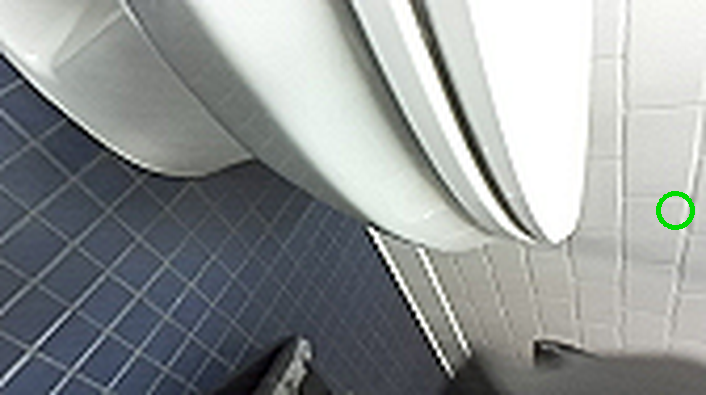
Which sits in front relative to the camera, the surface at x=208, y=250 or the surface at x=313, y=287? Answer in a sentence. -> Between the surface at x=208, y=250 and the surface at x=313, y=287, the lens is nearest to the surface at x=208, y=250.
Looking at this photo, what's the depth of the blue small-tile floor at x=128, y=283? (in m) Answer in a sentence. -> The distance between the lens and the blue small-tile floor at x=128, y=283 is 0.474 m.
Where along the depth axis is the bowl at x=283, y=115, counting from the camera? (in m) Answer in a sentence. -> The estimated depth of the bowl at x=283, y=115 from the camera is 0.167 m.
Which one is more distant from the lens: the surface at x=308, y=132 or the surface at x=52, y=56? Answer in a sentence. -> Of the surface at x=308, y=132 and the surface at x=52, y=56, the one with the larger depth is the surface at x=52, y=56.
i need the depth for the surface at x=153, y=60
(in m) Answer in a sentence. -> The distance between the lens and the surface at x=153, y=60 is 0.334 m.
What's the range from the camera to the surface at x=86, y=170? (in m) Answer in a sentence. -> The surface at x=86, y=170 has a depth from the camera of 0.442 m.
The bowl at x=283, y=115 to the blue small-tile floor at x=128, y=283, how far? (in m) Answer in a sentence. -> The actual distance between the bowl at x=283, y=115 and the blue small-tile floor at x=128, y=283 is close to 0.417 m.
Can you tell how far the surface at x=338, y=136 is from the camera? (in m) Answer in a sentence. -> Measured from the camera, the surface at x=338, y=136 is 0.171 m away.
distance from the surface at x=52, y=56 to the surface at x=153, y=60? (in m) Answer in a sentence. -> Measured point to point, the surface at x=52, y=56 and the surface at x=153, y=60 are 0.144 m apart.
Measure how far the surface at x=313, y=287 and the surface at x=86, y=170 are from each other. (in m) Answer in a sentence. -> The distance from the surface at x=313, y=287 to the surface at x=86, y=170 is 0.436 m.
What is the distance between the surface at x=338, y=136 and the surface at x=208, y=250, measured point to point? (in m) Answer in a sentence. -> Measured point to point, the surface at x=338, y=136 and the surface at x=208, y=250 are 0.448 m apart.
